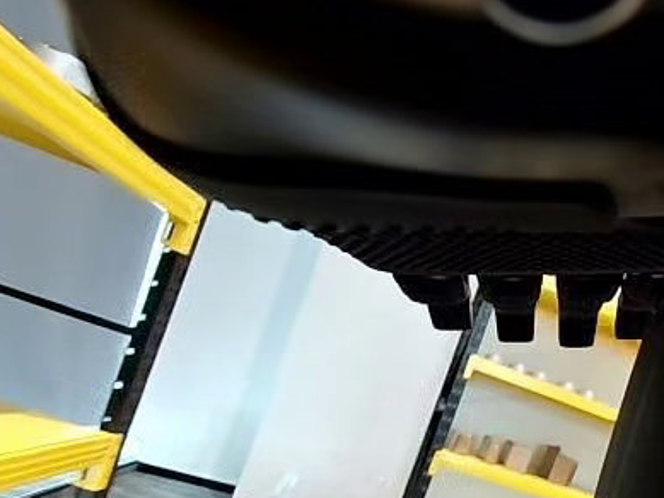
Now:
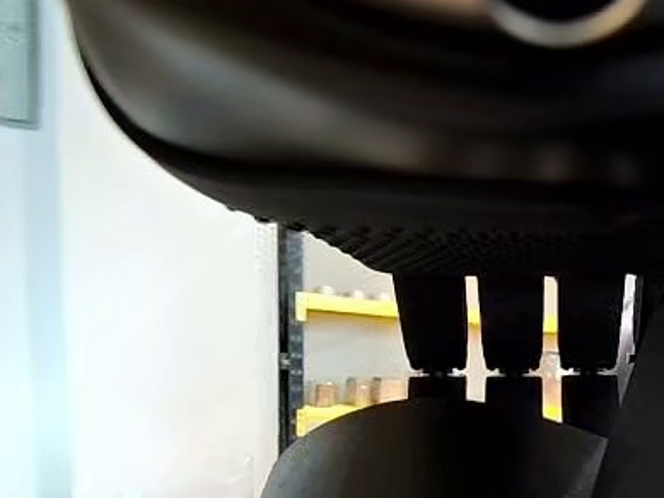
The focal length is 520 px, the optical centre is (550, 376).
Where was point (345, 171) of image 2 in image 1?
on the gripper
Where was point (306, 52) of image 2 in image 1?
on the gripper
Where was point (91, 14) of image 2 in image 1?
on the gripper
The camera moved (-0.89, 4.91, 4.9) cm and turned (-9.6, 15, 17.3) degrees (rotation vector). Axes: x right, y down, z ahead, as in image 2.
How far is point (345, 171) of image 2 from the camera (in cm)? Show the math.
In image 1: it moves with the camera, so can't triangulate
Depth: about 7.5 cm
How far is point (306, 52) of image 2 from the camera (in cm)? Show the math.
In image 1: it moves with the camera, so can't triangulate
Depth: about 6.3 cm
